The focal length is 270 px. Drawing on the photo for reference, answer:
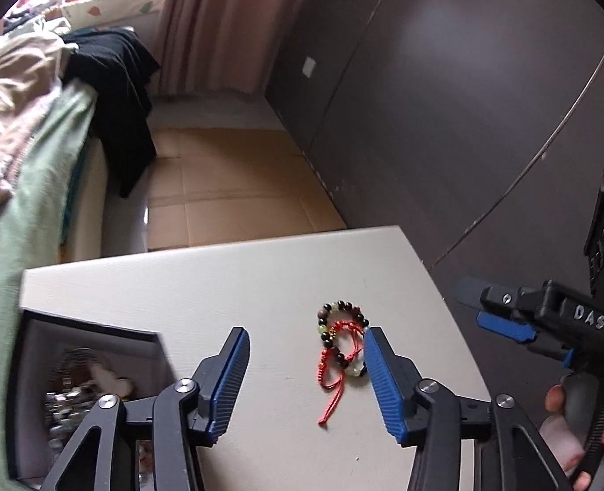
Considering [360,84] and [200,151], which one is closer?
[360,84]

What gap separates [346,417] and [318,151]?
3.551 ft

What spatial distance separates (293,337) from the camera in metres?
0.22

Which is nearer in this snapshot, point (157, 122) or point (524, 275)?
point (524, 275)

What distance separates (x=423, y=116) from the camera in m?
0.65

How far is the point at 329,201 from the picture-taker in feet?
3.54

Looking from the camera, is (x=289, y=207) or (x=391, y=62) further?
(x=289, y=207)

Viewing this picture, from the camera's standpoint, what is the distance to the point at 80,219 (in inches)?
15.68

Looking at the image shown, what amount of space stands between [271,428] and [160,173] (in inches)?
38.37

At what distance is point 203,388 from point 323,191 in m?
1.08

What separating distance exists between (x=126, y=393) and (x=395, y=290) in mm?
270

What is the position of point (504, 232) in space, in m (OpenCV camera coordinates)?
(0.461, -0.037, 0.497)

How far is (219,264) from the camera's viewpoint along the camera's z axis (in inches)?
9.38

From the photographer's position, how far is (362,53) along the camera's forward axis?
0.80 metres

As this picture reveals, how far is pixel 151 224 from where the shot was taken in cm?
75.2

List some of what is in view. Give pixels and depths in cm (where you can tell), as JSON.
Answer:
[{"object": "jewelry box", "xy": [82, 380]}, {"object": "dark wall", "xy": [458, 110], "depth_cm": 55.1}]

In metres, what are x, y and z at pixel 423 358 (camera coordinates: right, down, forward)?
(0.125, 0.114, 0.242)

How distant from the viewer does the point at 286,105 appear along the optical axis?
4.309ft
